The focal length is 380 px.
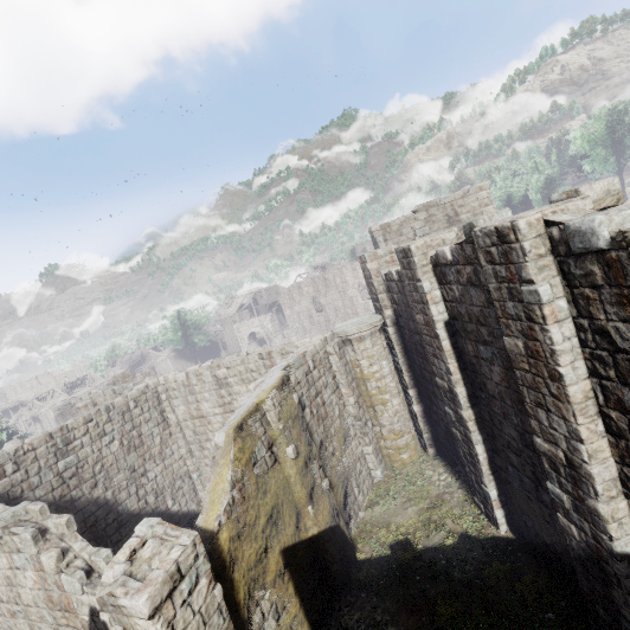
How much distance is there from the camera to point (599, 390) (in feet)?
18.3

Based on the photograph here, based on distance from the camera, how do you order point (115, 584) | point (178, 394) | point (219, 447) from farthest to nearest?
point (178, 394) > point (219, 447) > point (115, 584)

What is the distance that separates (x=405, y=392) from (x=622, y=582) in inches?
386

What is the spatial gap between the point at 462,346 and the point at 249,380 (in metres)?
10.2

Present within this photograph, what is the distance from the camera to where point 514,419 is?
839 cm

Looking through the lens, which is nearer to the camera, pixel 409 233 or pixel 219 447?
pixel 219 447

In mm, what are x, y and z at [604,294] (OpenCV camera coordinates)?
(3866, -272, 4911)

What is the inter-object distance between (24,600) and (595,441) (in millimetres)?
11866

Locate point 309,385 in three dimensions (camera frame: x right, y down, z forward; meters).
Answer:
(-0.17, 2.38, 12.82)

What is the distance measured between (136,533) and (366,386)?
972cm

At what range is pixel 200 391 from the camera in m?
18.4

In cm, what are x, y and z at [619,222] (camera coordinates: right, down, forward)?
(379, -115, 455)

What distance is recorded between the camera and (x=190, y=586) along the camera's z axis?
681cm

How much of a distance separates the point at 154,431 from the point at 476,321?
16.0 meters

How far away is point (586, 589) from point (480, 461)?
3.38m

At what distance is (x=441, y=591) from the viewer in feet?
31.5

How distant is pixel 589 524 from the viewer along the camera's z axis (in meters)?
6.35

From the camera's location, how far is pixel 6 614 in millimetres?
9212

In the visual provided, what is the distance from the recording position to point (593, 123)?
46075 millimetres

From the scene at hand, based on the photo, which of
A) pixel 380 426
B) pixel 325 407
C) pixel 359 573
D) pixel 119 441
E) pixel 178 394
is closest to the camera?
pixel 359 573

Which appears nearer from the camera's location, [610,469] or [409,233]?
[610,469]

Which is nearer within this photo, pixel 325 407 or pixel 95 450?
pixel 325 407

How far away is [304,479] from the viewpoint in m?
10.7
